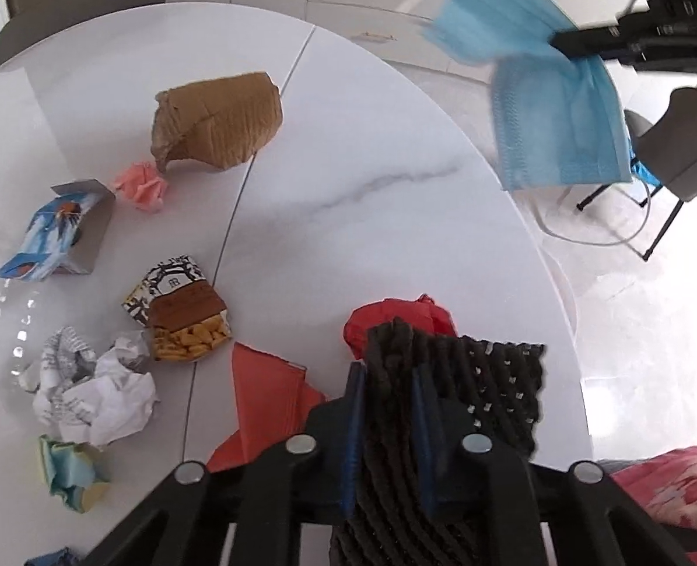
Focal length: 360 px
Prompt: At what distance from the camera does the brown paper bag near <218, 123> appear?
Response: ~0.21 m

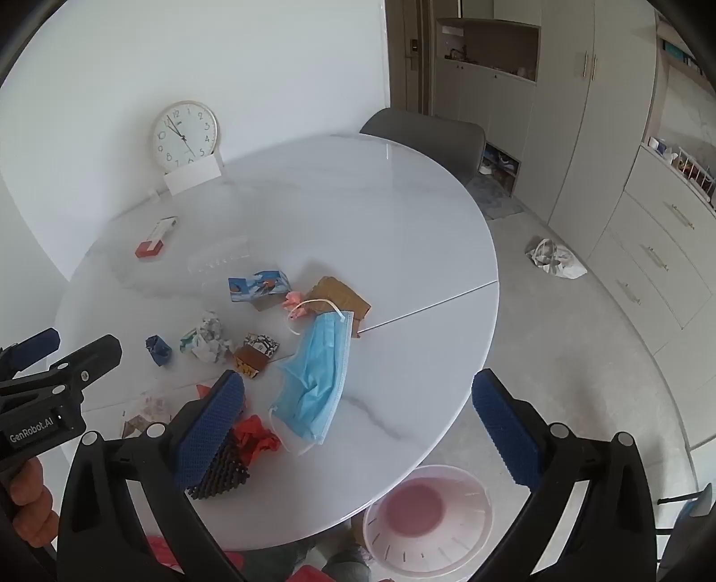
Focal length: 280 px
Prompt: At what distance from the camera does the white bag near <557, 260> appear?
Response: ~1.32 m

